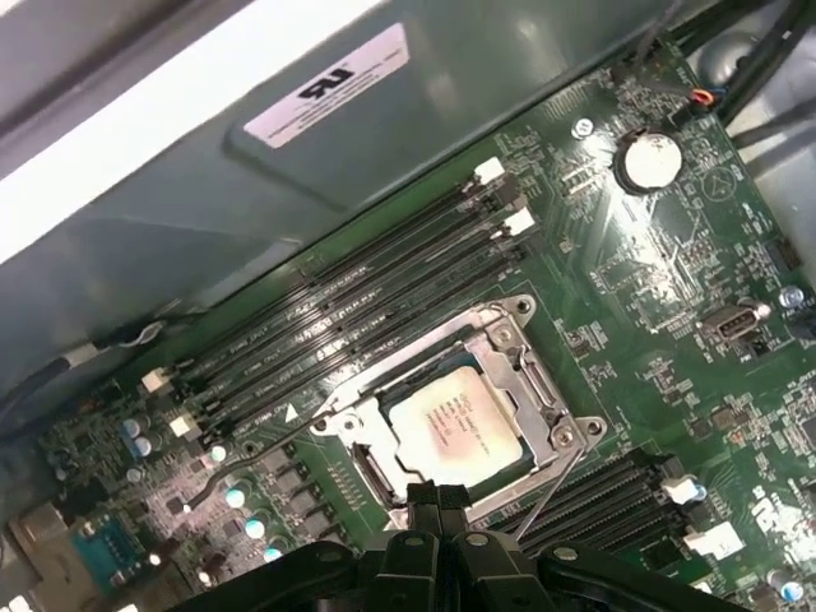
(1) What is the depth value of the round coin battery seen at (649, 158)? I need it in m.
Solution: Roughly 0.184 m.
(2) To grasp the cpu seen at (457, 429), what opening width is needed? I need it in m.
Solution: Roughly 0.045 m.
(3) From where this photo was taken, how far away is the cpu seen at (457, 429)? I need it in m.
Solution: Roughly 0.197 m.
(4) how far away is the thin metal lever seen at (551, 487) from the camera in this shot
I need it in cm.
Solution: Roughly 20.5 cm.
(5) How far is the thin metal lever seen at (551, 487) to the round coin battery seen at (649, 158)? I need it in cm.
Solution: Roughly 13.3 cm.
